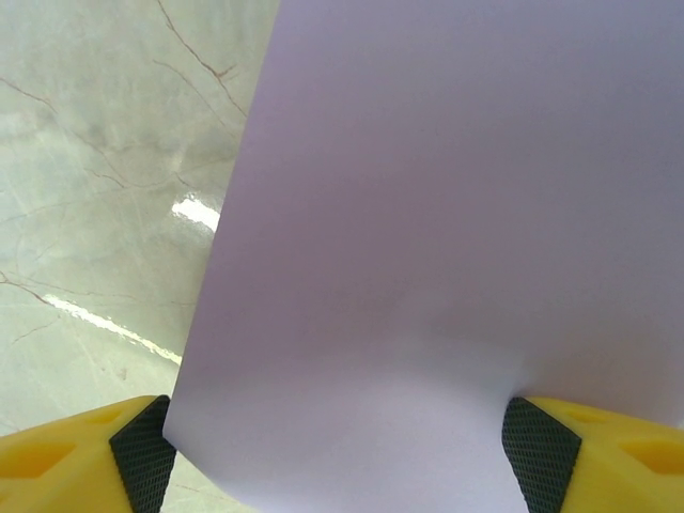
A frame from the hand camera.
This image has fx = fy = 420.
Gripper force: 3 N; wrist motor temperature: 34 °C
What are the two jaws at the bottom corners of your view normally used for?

They are used for gripping and holding objects.

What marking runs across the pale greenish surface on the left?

Thin reddish-brown veins

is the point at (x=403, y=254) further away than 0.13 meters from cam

no

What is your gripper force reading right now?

3 N

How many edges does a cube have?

12 edges

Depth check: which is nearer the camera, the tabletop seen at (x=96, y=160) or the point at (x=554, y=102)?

the point at (x=554, y=102)

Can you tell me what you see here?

A large, plain, pale purplish-grey flat item lies on a shiny greenish veined surface, with two yellow gripper fingers with black pads at the bottom corners.

